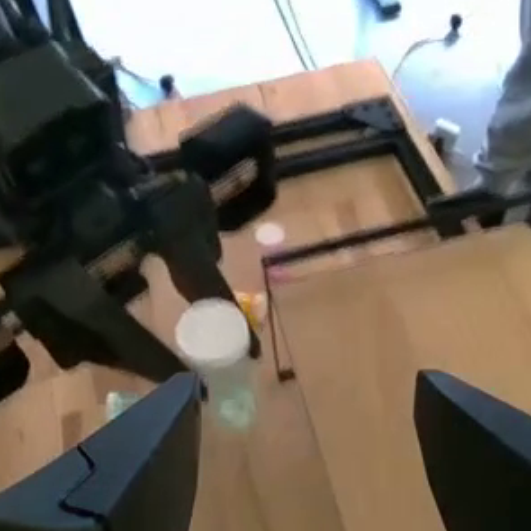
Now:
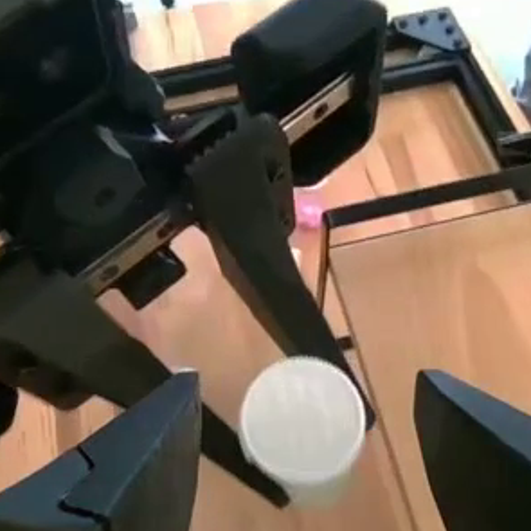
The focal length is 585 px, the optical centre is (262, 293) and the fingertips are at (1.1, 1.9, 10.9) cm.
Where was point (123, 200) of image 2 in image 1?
[111, 224]
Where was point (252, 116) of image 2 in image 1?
[190, 180]
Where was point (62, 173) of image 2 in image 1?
[76, 207]
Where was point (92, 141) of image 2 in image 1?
[95, 189]
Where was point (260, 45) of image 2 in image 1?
[196, 144]
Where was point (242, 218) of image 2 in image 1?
[184, 246]
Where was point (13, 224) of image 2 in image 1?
[43, 238]
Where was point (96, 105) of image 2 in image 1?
[96, 169]
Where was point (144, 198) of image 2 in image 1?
[124, 224]
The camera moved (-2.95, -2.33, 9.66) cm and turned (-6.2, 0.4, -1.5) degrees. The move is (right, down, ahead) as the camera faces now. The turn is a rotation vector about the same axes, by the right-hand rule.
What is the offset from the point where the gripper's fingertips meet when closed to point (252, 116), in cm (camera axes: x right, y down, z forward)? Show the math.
In image 1: (190, 180)
Lens distortion: small
With the camera's turn undone = (190, 180) rotated by (6.2, -0.4, 1.5) degrees = (188, 111)
Disparity in x = 188 − 252 = -64 px
Pixels from centre = 188 − 262 = -74 px
Depth = (focal length × move right − pixels from centre × move ahead) / disparity = (585 × (-2.95) − (-74) × 9.66) / (-64) = (-1725.75 − (-714.84)) / (-64) = -1010.91 / (-64) = 15.8 cm
Right of the camera = (x − centre x) × depth / focal length = (252 − 262) × 15.8 / 585 = -0.3 cm
Down from the camera = (y − centre y) × depth / focal length = (116 − 293) × 15.8 / 585 = -4.8 cm
Offset = (right, down, depth) − fingertips = (-0.3, -4.8, 15.8) − (1.1, 1.9, 10.9) = (-1.4, -6.7, 4.9) cm
Between the fingers? no
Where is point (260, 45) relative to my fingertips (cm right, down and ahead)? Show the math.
In image 1: (196, 144)
Lens distortion: small
With the camera's turn undone = (196, 144) rotated by (6.2, -0.4, 1.5) degrees = (194, 72)
Disparity in x = 194 − 260 = -66 px
Pixels from centre = 194 − 262 = -68 px
Depth = (focal length × move right − pixels from centre × move ahead) / disparity = (585 × (-2.95) − (-68) × 9.66) / (-66) = (-1725.75 − (-656.88)) / (-66) = -1068.87 / (-66) = 16.2 cm
Right of the camera = (x − centre x) × depth / focal length = (260 − 262) × 16.2 / 585 = -0.1 cm
Down from the camera = (y − centre y) × depth / focal length = (45 − 293) × 16.2 / 585 = -6.9 cm
Offset = (right, down, depth) − fingertips = (-0.1, -6.9, 16.2) − (1.1, 1.9, 10.9) = (-1.2, -8.8, 5.3) cm
Between the fingers? no
